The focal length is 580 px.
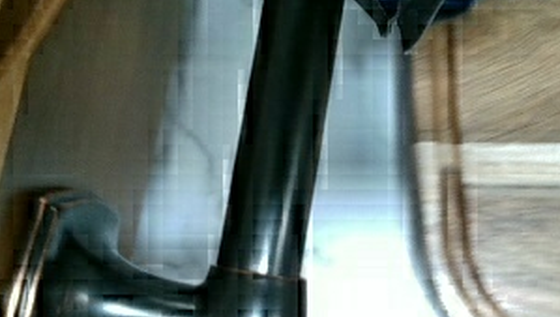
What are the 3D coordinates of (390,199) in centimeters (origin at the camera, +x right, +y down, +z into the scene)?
(4.1, 1.5, 21.4)

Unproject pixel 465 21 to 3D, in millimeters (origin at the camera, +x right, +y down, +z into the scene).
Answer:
(69, -51, 214)

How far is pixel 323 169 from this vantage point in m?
0.217

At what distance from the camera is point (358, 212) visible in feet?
0.703

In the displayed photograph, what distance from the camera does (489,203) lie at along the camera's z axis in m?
0.207

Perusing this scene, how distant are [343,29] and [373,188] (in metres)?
0.062

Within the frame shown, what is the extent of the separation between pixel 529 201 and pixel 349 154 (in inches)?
2.58

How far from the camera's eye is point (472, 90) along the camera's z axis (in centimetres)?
21.1

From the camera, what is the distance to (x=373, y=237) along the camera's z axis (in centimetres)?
21.3

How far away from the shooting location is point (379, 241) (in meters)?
0.212

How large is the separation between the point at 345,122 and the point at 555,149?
0.247 ft

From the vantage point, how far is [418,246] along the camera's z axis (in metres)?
0.211

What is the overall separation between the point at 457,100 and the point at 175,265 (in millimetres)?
121

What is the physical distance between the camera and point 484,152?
0.209 metres

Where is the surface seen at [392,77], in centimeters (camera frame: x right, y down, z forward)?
(4.3, -3.1, 21.9)

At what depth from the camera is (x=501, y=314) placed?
0.203 meters

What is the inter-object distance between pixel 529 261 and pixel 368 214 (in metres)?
0.058
